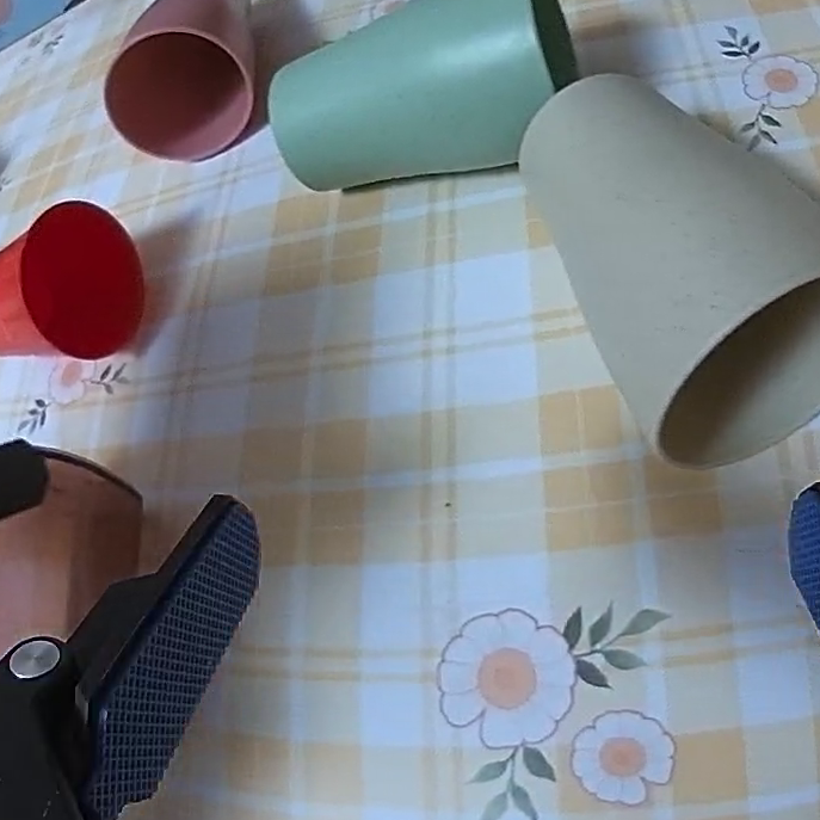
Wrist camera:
(1) If this photo were printed on thin paper and viewed from the back against a light, which side would the beige cup at (731, 308) be on, left or right?
Solution: left
(2) Would a student be correct in claiming the camera is closer to the beige cup at (731, 308) than to the red cup at (67, 287)?
Solution: yes
(3) Is the x-value of the beige cup at (731, 308) larger than that of the red cup at (67, 287) in the image?
Solution: yes
(4) For an observer way out past the red cup at (67, 287) and the beige cup at (731, 308), facing the camera, which would be the foreground object, the beige cup at (731, 308) or the red cup at (67, 287)?
Solution: the red cup
(5) Suppose a fan blew on the red cup at (67, 287) from the side that faces the centre of the picture. Which way would it get pushed, right or left?
Solution: left
